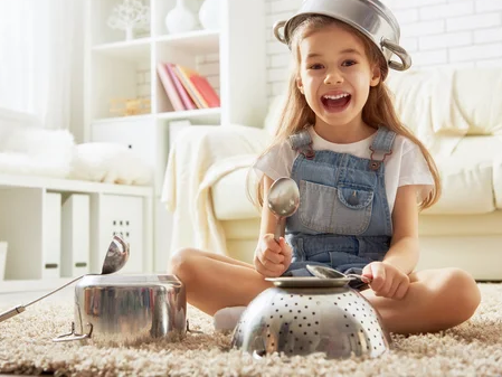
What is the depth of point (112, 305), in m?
1.041
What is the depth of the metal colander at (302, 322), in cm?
88.9
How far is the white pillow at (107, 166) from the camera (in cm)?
328.7
